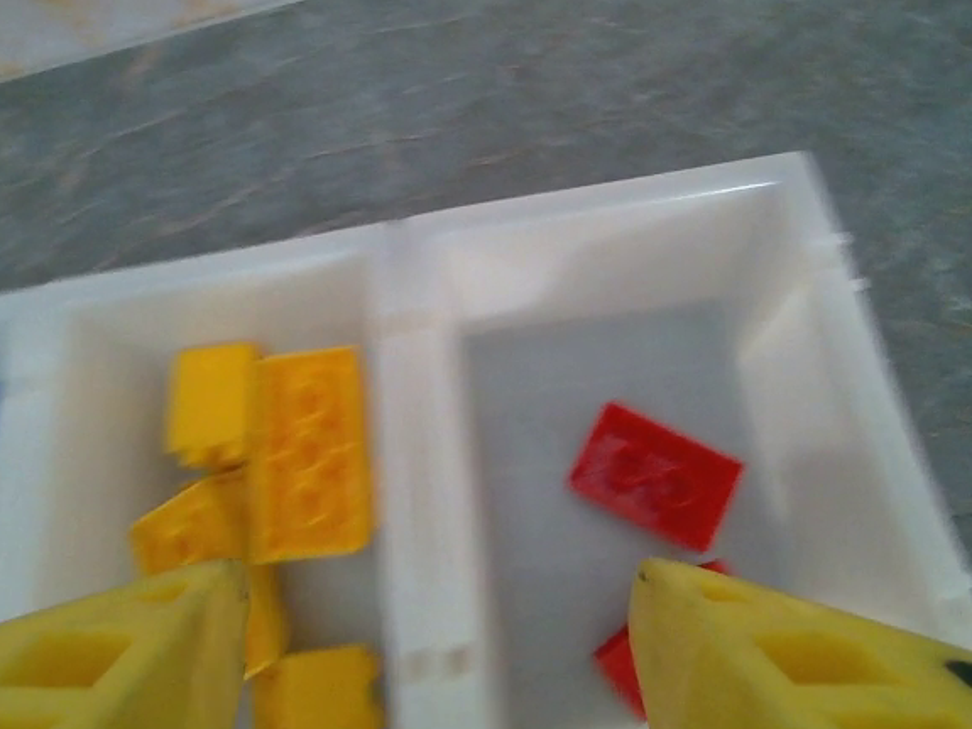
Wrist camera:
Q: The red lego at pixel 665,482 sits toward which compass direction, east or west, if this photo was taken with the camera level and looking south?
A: West
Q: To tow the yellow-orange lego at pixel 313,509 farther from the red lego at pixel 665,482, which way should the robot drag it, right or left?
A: Left
